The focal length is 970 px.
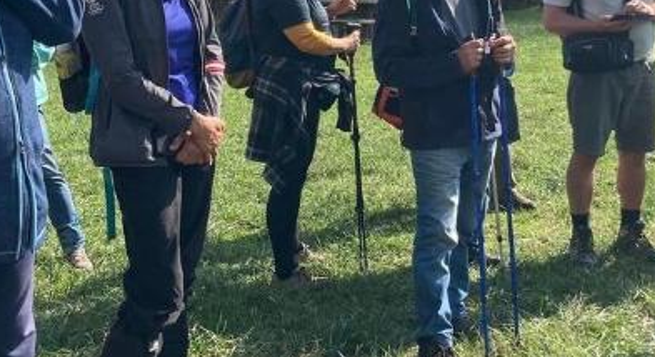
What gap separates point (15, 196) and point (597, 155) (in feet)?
11.7

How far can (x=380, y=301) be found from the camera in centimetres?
503

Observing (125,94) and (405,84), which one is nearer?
(125,94)

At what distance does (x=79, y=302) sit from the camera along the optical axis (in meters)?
5.18

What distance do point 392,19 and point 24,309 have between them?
191cm

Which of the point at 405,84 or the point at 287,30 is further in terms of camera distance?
the point at 287,30

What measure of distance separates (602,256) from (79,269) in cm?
305

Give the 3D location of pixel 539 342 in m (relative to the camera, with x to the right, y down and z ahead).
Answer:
(0.94, 0.73, 4.30)

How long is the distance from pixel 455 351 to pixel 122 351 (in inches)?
59.0

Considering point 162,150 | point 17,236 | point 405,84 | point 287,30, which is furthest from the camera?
point 287,30

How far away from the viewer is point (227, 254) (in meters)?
6.02

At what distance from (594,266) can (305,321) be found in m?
1.70

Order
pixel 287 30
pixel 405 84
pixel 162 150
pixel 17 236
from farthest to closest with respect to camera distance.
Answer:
1. pixel 287 30
2. pixel 405 84
3. pixel 162 150
4. pixel 17 236

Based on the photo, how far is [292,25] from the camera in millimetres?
4867

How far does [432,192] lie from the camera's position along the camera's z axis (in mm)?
4120

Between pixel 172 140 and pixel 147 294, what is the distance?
563 millimetres

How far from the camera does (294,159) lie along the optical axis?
5124mm

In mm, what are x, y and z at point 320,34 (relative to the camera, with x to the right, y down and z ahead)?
(-33, -736, 4935)

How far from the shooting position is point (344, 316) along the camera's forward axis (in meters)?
4.80

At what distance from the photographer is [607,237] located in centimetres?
596

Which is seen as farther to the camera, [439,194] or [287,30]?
[287,30]

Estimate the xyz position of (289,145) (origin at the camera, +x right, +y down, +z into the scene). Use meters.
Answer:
(-0.20, -0.17, 5.10)

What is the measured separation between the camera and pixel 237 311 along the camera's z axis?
4916 millimetres
